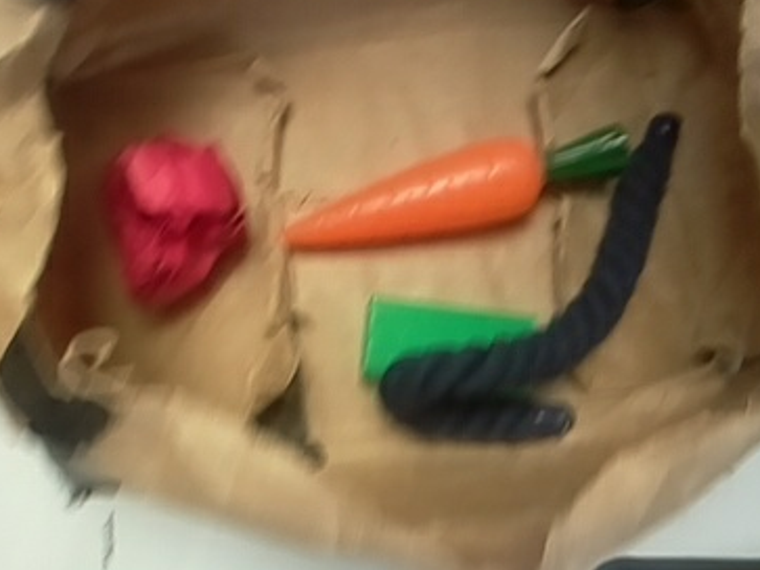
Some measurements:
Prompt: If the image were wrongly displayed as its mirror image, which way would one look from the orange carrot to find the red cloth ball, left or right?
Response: right

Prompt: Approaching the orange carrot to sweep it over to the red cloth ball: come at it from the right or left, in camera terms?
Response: right

